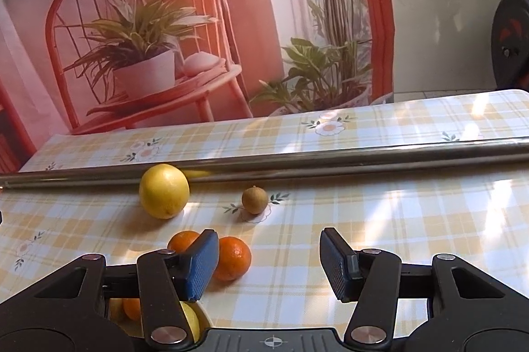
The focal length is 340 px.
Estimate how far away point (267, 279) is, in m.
0.277
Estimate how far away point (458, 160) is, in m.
0.318
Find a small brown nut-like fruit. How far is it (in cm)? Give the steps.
Position in the image: (255, 199)
Edge pixels: (248, 213), (261, 187)
Span in pixels = sqrt((261 - 248)^2 + (213 - 187)^2) = 29 px
Actual span ≈ 2.9 cm
Depth = focal length * actual span / span in pixels = 340 * 2.9 / 29 = 34.0 cm
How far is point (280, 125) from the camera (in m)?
0.479
